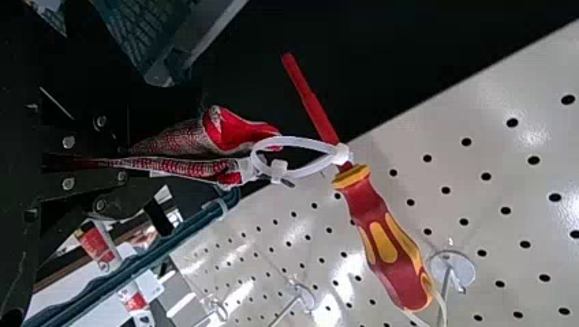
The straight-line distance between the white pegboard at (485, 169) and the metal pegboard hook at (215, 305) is 411 millimeters.
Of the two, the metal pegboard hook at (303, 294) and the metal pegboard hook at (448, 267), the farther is the metal pegboard hook at (303, 294).
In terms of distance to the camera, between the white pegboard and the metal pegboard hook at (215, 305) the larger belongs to the metal pegboard hook.
